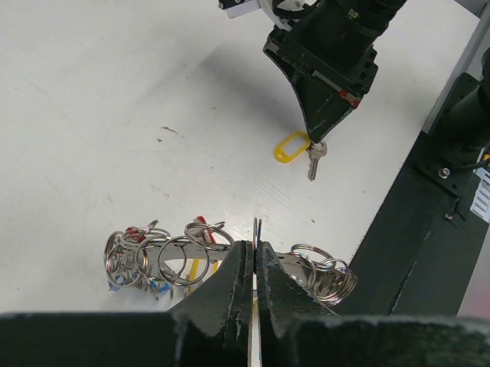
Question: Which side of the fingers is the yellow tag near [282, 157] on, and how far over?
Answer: Something like 2.6 cm to the right.

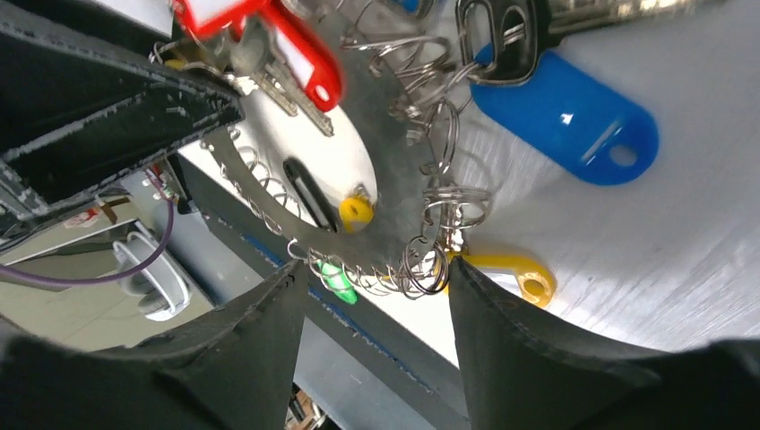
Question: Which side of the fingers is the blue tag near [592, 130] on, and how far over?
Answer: Something like 5.1 cm to the right.

